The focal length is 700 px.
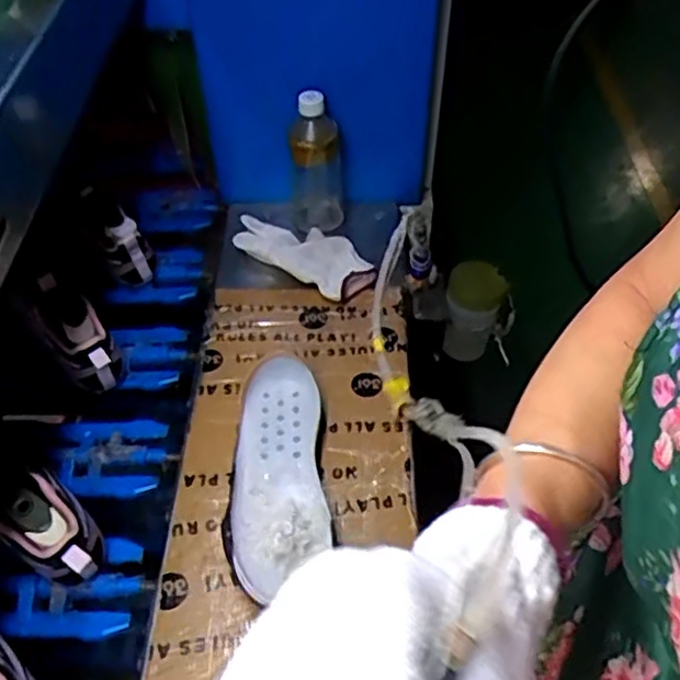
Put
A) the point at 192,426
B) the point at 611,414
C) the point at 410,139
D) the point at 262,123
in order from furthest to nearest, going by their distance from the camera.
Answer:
1. the point at 410,139
2. the point at 262,123
3. the point at 192,426
4. the point at 611,414

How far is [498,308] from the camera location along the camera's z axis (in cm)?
90.3

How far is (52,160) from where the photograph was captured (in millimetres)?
848

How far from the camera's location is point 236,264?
88.3 centimetres

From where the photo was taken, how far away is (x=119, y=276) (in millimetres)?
880

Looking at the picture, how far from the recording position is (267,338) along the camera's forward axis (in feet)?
2.636

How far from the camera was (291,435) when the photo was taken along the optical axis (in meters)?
0.705

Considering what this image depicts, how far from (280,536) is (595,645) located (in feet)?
1.059

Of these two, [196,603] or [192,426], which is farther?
[192,426]

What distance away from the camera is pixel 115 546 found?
0.683 metres

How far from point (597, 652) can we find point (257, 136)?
2.272 feet

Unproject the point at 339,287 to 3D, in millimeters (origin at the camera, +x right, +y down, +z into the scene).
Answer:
(-1, -61, 825)

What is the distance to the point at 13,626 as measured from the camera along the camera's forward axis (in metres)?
0.631

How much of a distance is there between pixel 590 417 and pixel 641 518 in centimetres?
6.8

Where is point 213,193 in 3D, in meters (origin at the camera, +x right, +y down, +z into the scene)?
(-0.180, -0.209, 1.002)

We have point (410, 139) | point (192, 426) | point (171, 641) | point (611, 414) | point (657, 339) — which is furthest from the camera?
point (410, 139)

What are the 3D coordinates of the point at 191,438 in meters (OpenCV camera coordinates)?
(-0.153, 0.101, 0.722)

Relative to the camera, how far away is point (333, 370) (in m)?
0.779

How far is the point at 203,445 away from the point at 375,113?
1.688 feet

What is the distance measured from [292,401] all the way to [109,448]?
20.3 centimetres

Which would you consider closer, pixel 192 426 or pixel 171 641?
pixel 171 641

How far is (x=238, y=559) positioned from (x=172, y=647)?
0.286 ft
